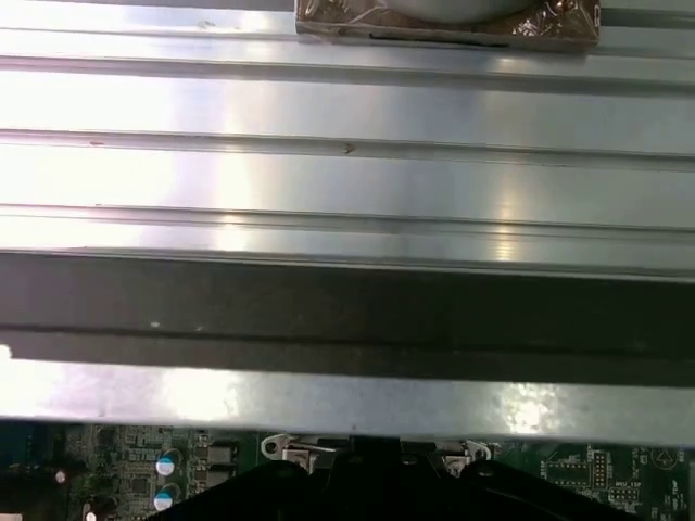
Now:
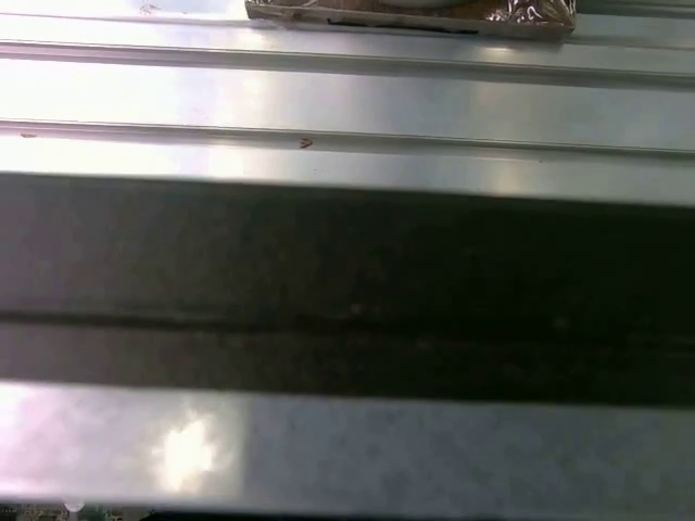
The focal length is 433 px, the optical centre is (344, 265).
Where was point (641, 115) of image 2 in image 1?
[660, 123]
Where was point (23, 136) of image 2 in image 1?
[92, 144]
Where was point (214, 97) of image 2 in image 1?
[263, 107]
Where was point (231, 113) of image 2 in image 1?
[279, 122]
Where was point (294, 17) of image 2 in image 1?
[339, 33]
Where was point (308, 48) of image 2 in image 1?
[350, 61]
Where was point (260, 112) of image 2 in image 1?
[302, 121]
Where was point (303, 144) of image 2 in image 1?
[346, 150]
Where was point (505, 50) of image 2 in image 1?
[533, 62]
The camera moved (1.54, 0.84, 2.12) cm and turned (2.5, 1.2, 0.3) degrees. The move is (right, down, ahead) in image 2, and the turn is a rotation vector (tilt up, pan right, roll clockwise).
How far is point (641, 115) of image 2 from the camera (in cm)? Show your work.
Match in image 1: (660, 123)
Lens distortion: small
Without the rotation = (660, 123) rotated by (-2.5, -1.2, -0.3) degrees = (642, 144)
Shift in y = 144 - 115 = 29 px
Pixels from centre = 144 - 265 = -121 px
Depth = (focal length × move down - pixels from centre × move ahead) / shift = (433 × 0.84 - (-121) × 2.12) / 29 = (363.72 - (-256.52)) / 29 = 620.24 / 29 = 21.4 cm
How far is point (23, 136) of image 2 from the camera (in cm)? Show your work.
Match in image 1: (92, 144)
Lens distortion: small
Without the rotation = (92, 144) rotated by (-2.5, -1.2, -0.3) degrees = (82, 164)
Shift in x = 82 - 23 = 59 px
Pixels from centre = 82 - 344 = -262 px
Depth = (focal length × move right - pixels from centre × move ahead) / shift = (433 × 1.54 - (-262) × 2.12) / 59 = (666.82 - (-555.44)) / 59 = 1222.26 / 59 = 20.7 cm
